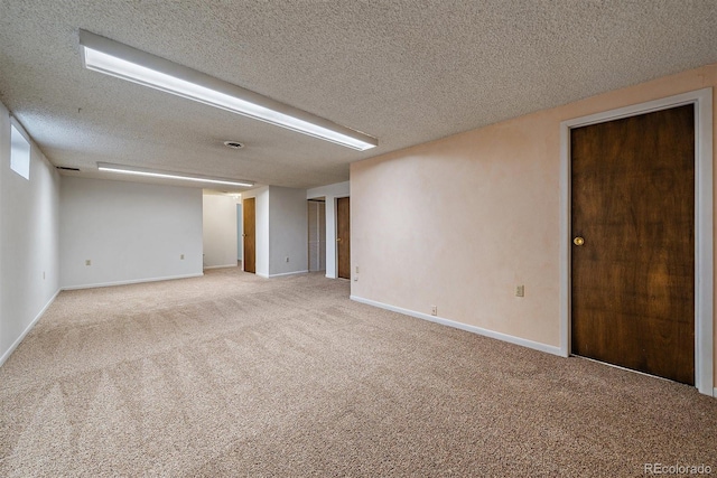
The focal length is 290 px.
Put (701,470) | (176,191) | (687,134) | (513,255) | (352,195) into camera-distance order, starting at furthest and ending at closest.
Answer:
1. (176,191)
2. (352,195)
3. (513,255)
4. (687,134)
5. (701,470)

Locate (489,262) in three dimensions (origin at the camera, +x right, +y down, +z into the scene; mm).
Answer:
(1440, 260, 3166)

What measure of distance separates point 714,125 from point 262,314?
4691 mm

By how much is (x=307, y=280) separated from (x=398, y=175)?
3.66 metres

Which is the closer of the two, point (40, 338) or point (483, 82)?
point (483, 82)

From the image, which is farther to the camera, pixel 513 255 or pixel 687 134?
pixel 513 255

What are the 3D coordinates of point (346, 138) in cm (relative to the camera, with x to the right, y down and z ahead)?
(-14, -119, 338)

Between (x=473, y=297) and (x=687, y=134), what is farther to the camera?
(x=473, y=297)

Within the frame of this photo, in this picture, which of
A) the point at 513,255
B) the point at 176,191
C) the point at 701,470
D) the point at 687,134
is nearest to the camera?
the point at 701,470

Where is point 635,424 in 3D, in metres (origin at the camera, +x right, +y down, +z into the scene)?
(1.66, 1.11, 1.72)

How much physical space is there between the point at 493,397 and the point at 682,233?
1.89m

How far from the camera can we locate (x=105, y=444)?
1573 mm

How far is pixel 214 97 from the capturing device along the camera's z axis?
2.31 m

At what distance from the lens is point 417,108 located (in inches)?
105

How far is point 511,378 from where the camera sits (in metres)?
2.26

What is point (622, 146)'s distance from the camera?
7.89 feet

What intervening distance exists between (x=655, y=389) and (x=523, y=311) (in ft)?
3.34

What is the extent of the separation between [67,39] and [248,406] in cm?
249

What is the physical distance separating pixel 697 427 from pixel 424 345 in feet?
5.98

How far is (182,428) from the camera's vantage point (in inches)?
67.3

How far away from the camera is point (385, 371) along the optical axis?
94.7 inches

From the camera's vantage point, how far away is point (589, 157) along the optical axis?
8.43 feet

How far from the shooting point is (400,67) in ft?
6.56
